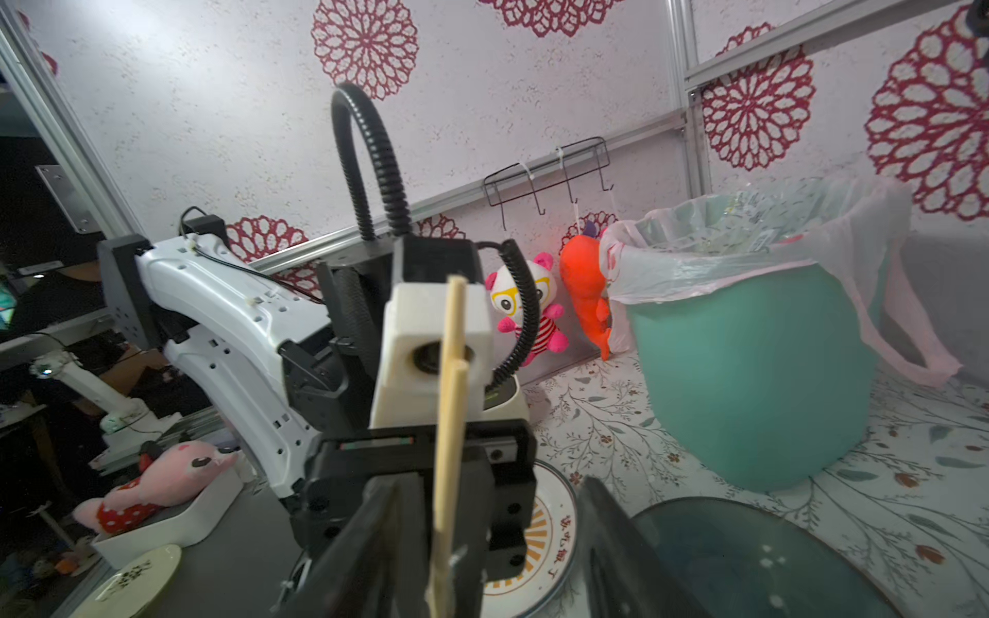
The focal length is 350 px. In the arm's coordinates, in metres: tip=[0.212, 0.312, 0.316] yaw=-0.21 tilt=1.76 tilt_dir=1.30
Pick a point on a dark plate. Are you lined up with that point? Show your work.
Dark plate: pixel (749, 561)
Where the gripper would land, going straight down: (492, 499)
Gap right in the image ≈ 0.150 m
Gap up in the image ≈ 0.165 m (measured parallel to the ground, though from here the point appears below the landing spot)
Image right, in the arm's axes = (cos(yaw), sin(yaw)) = (cos(-0.21), sin(-0.21)) = (0.978, -0.208)
Image up, in the arm's axes = (-sin(yaw), cos(yaw)) = (0.208, 0.978)
Move = gap right × image right + gap up × image up = 0.150 × (0.978, -0.208) + 0.165 × (0.208, 0.978) = (0.181, 0.130) m
Target = tip + move = (0.212, 0.312) + (0.181, 0.130) = (0.393, 0.442) m
Distance to move = √(0.181² + 0.130²) = 0.223 m
Lined up (within 0.02 m)? 0.223 ≥ 0.02, so no
